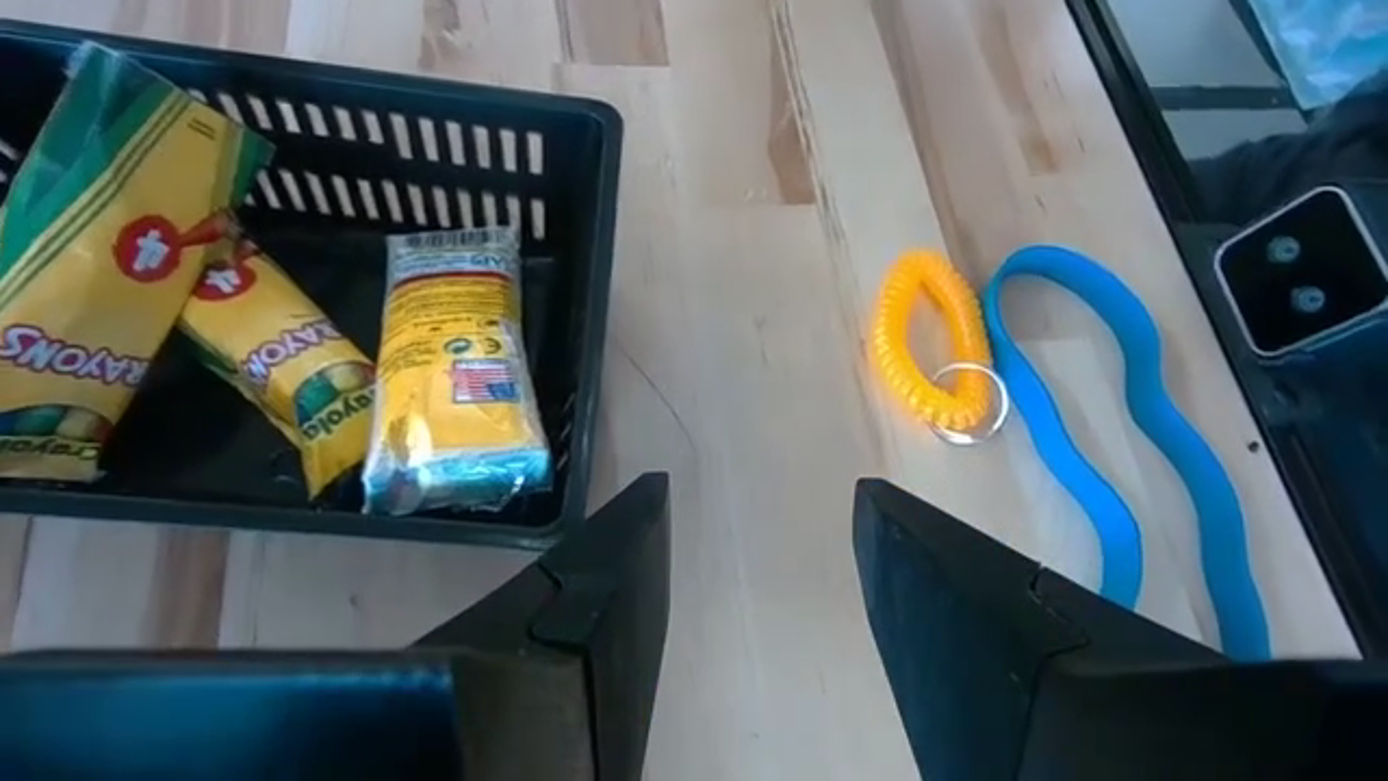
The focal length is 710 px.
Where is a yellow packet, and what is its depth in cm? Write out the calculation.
Pixel: (460, 452)
Endpoints: (377, 374), (526, 366)
Apparent span = √((526 - 377)² + (374 - 366)²) = 149 px
Physical span ≈ 3.1 cm
Depth = focal length × physical span / apparent span = 710 × 3.1 / 149 = 14.8 cm
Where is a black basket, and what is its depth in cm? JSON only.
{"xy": [413, 152], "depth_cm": 18.5}
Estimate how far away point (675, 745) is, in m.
0.173
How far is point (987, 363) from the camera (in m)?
0.220
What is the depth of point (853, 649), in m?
0.188
